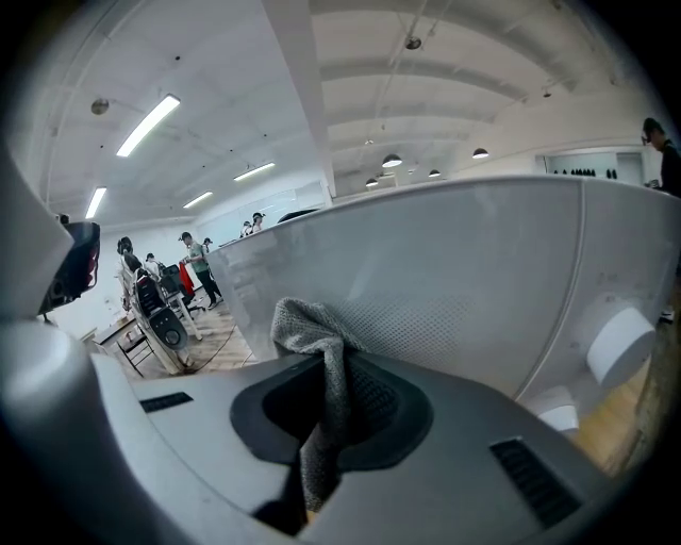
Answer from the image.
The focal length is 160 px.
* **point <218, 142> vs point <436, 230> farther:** point <218, 142>
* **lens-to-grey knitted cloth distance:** 8 cm
